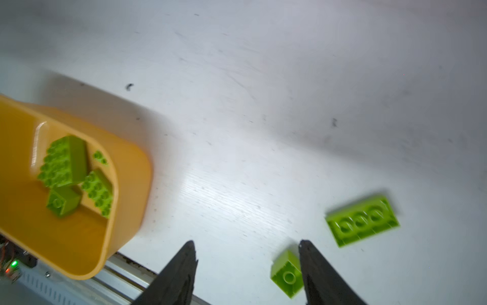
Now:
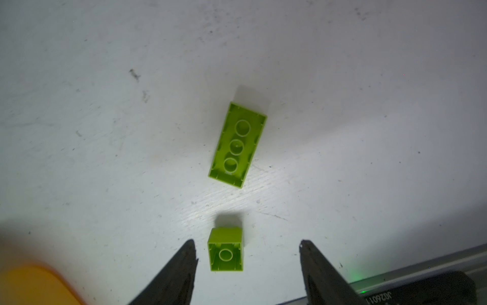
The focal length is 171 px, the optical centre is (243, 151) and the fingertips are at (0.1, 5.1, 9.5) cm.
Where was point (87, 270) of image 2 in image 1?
[172, 190]
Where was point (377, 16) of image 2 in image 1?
out of view
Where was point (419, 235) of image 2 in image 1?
out of view
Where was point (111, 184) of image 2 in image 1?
[250, 161]
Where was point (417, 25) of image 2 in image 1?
out of view
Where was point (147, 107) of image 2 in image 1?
[322, 145]
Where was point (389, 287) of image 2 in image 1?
out of view
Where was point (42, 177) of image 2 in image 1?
[213, 116]
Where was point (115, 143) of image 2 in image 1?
[280, 143]
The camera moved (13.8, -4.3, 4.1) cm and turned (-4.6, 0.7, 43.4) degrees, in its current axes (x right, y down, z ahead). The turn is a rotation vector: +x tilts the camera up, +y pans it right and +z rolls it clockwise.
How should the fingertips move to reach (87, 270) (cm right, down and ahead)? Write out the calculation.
Match in image 1: (172, 190)
Lens distortion: small
With the camera's turn undone = (172, 190) rotated by (4.6, -0.7, -43.4) degrees = (212, 215)
Disparity in x = 212 - 87 = 125 px
Pixels from centre = 212 - 243 = -31 px
Depth = (focal length * move right - pixels from centre * move ahead) / disparity = (171 * 13.8 - (-31) * 4.1) / 125 = (2359.8 - (-127.1)) / 125 = 2486.9 / 125 = 19.9 cm
Right of the camera ~ -18.3 cm
Down from the camera ~ 12.9 cm
From the fingertips = (right, down, depth) - fingertips = (-18.3, 12.9, 19.9) - (0.1, 5.1, 9.5) = (-18.4, 7.8, 10.4) cm
Between the fingers? no
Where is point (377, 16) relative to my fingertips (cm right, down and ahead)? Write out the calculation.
Match in image 1: out of view, so can't triangulate
Depth by eye ~ 13.0 cm
Right of the camera ~ 10.2 cm
Down from the camera ~ -9.6 cm
From the fingertips = (right, down, depth) - fingertips = (10.2, -9.6, 13.0) - (0.1, 5.1, 9.5) = (10.1, -14.7, 3.5) cm
Between the fingers? no
